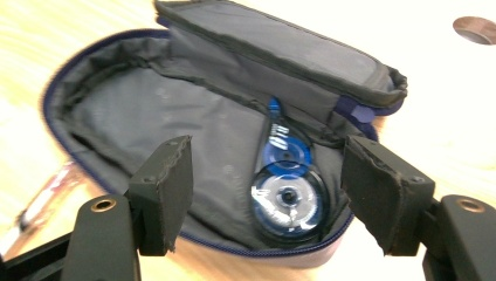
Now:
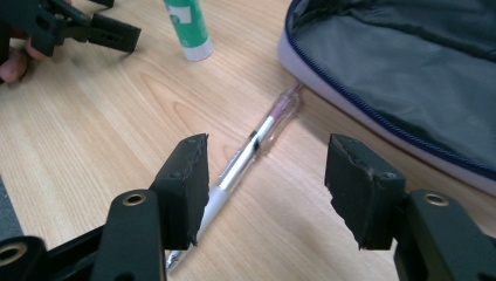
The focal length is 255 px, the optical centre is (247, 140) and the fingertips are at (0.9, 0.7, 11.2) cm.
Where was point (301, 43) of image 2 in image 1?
[82, 109]
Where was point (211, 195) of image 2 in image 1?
out of view
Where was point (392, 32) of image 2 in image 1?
[185, 83]
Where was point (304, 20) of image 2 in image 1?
[99, 79]
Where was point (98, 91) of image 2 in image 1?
out of view
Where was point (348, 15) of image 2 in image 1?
[149, 68]
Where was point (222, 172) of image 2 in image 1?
out of view
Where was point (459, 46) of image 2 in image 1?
[232, 96]
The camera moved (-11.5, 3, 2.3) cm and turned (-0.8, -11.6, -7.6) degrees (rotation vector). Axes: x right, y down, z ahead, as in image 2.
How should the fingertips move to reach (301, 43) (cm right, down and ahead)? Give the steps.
Match in image 1: (82, 109)
Lens distortion: small
With the camera's turn undone = (82, 109) rotated by (0.8, 11.6, 7.6) degrees = (152, 92)
Parallax in x = 152 − 301 = -149 px
Pixels from centre = 152 − 247 = -95 px
Depth = (focal length × move right − pixels from centre × move ahead) / parallax = (255 × (-11.5) − (-95) × 2.3) / (-149) = (-2932.5 − (-218.5)) / (-149) = -2714 / (-149) = 18.2 cm
Right of the camera = (x − centre x) × depth / focal length = (301 − 247) × 18.2 / 255 = 3.9 cm
Down from the camera = (y − centre y) × depth / focal length = (43 − 140) × 18.2 / 255 = -6.9 cm
From the fingertips = (right, down, depth) − fingertips = (3.9, -6.9, 18.2) − (0.9, 0.7, 11.2) = (3.0, -7.6, 7.0) cm
Between the fingers? no
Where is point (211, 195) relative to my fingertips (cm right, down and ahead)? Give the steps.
Match in image 1: out of view, so can't triangulate
Depth by eye ≈ 14.5 cm
Right of the camera = (x − centre x) × depth / focal length = (211 − 247) × 14.5 / 255 = -2.0 cm
Down from the camera = (y − centre y) × depth / focal length = (195 − 140) × 14.5 / 255 = 3.1 cm
From the fingertips = (right, down, depth) − fingertips = (-2.0, 3.1, 14.5) − (0.9, 0.7, 11.2) = (-2.9, 2.4, 3.3) cm
Between the fingers? no
